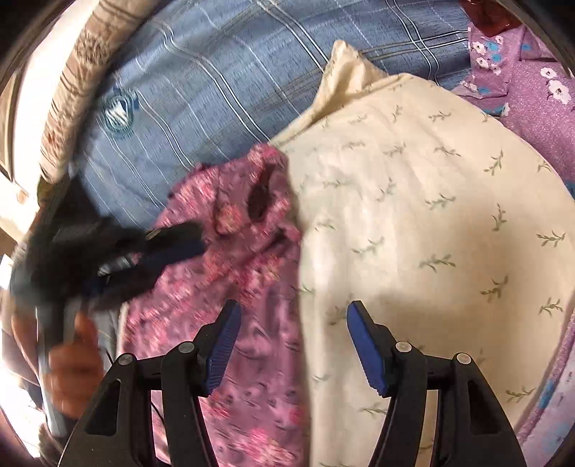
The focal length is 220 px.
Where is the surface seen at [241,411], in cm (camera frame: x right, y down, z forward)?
(-3.7, 13.2, 13.5)

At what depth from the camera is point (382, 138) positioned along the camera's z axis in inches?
7.04

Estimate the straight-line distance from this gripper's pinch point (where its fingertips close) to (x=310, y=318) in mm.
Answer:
25

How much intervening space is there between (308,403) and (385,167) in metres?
0.188

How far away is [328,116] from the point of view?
252 mm

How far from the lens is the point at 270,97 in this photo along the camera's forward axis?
0.977ft

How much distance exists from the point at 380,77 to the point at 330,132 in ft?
0.363

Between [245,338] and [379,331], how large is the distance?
0.114 meters

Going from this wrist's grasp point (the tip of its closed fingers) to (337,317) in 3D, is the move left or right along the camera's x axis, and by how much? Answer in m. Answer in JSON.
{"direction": "right", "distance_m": 0.031}

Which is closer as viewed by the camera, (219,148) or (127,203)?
(219,148)

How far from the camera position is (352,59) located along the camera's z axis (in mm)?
203

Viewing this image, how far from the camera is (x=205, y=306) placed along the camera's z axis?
209mm

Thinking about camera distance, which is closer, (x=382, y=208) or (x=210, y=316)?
(x=382, y=208)

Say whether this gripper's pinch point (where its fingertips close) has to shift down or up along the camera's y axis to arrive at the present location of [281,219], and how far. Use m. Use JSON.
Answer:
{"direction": "up", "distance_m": 0.058}

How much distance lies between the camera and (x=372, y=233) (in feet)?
0.489

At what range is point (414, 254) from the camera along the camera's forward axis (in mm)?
125

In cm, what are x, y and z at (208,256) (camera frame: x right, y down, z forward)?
(-9.3, 1.5, 24.5)

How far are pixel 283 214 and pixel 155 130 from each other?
39.2 centimetres

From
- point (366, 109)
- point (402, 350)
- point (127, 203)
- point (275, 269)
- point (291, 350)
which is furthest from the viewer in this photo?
point (127, 203)

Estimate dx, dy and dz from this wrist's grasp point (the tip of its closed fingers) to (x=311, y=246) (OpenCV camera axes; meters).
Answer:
(0.016, -0.034, 0.042)

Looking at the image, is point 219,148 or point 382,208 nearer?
point 382,208

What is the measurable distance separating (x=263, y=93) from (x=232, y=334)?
347 millimetres

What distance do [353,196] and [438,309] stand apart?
108 mm

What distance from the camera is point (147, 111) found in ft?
1.093

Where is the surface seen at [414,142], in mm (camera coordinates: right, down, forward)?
(109, -88, 154)

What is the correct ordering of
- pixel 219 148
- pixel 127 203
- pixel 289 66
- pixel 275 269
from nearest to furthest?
pixel 275 269
pixel 289 66
pixel 219 148
pixel 127 203

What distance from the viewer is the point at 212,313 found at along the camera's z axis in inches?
7.80
